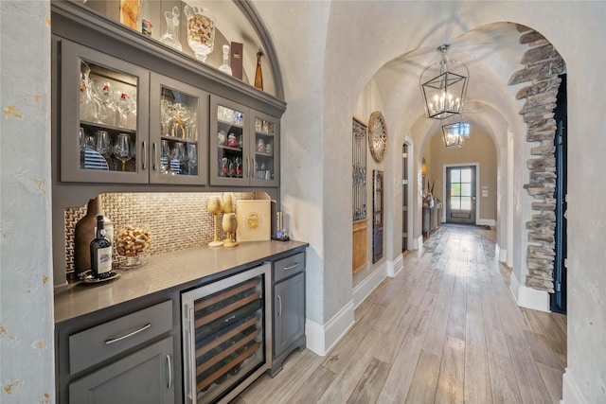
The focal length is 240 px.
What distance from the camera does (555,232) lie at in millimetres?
2604

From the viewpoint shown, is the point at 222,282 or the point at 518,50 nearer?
the point at 222,282

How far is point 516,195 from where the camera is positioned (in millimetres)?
3158

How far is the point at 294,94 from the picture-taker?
2.05 metres

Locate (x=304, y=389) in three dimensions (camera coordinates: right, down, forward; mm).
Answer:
(9, 1248, 1591)

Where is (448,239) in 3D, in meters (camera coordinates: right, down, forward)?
(3.97, 1.03, 6.52)

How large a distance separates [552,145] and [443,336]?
2.32 metres

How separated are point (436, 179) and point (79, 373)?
37.1ft

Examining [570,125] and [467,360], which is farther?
[467,360]

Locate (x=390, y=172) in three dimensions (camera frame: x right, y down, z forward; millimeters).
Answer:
(1391, -466, 3795)

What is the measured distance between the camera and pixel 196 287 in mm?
1237

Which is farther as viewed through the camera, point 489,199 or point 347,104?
point 489,199

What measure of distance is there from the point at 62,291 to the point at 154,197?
0.72m

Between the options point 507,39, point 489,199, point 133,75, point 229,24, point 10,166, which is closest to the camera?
point 10,166

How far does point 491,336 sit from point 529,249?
121 cm

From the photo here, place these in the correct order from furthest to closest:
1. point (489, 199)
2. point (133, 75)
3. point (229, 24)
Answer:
point (489, 199), point (229, 24), point (133, 75)

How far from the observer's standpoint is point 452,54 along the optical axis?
2914 mm

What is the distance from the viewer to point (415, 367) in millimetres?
1790

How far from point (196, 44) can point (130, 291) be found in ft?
5.04

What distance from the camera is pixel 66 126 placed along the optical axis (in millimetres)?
1008

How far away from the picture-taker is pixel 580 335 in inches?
51.0

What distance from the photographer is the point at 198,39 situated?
1.58 meters

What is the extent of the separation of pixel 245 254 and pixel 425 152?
980 cm
